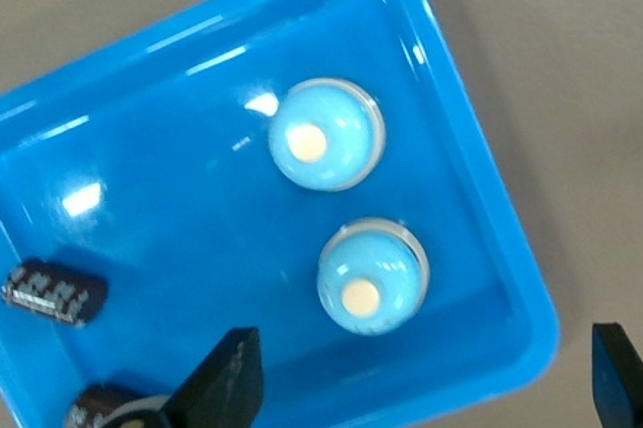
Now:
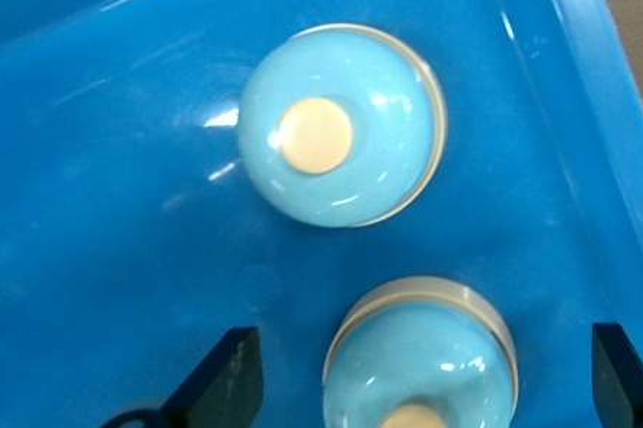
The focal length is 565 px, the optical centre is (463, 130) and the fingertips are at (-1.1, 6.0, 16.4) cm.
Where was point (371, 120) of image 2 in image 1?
[337, 134]
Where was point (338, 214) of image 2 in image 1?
[323, 183]
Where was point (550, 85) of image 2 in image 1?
[438, 109]
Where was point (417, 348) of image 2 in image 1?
[365, 252]
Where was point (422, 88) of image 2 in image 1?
[366, 114]
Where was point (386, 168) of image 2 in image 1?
[346, 158]
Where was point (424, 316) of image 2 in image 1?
[370, 238]
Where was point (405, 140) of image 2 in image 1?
[356, 143]
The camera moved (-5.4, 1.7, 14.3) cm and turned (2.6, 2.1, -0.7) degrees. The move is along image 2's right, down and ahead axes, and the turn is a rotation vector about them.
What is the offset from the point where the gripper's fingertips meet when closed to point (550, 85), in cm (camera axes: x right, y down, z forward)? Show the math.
Same point in image 1: (438, 109)
Lens distortion: small
Corrected for the turn = (438, 109) rotated by (-2.6, -2.1, 0.7) degrees = (417, 134)
Disparity in x = 417 - 550 = -133 px
Pixels from centre = 417 - 463 = -46 px
Depth = (focal length * move right - pixels from centre * move ahead) / disparity = (565 * (-5.4) - (-46) * 14.3) / (-133) = (-3051 - (-657.8)) / (-133) = -2393.2 / (-133) = 18.0 cm
Right of the camera = (x - centre x) * depth / focal length = (550 - 463) * 18.0 / 565 = 2.8 cm
Down from the camera = (y - centre y) * depth / focal length = (85 - 130) * 18.0 / 565 = -1.4 cm
From the fingertips = (right, down, depth) - fingertips = (2.8, -1.4, 18.0) - (-1.1, 6.0, 16.4) = (3.9, -7.4, 1.6) cm
Between the fingers? no
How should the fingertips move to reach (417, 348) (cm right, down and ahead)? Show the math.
Same point in image 1: (365, 252)
Lens distortion: small
Corrected for the turn = (365, 252) rotated by (-2.6, -2.1, 0.7) degrees = (341, 279)
Disparity in x = 341 - 417 = -76 px
Pixels from centre = 341 - 463 = -122 px
Depth = (focal length * move right - pixels from centre * move ahead) / disparity = (565 * (-5.4) - (-122) * 14.3) / (-76) = (-3051 - (-1744.6)) / (-76) = -1306.4 / (-76) = 17.2 cm
Right of the camera = (x - centre x) * depth / focal length = (417 - 463) * 17.2 / 565 = -1.4 cm
Down from the camera = (y - centre y) * depth / focal length = (348 - 130) * 17.2 / 565 = 6.6 cm
From the fingertips = (right, down, depth) - fingertips = (-1.4, 6.6, 17.2) - (-1.1, 6.0, 16.4) = (-0.3, 0.6, 0.8) cm
Between the fingers? maybe
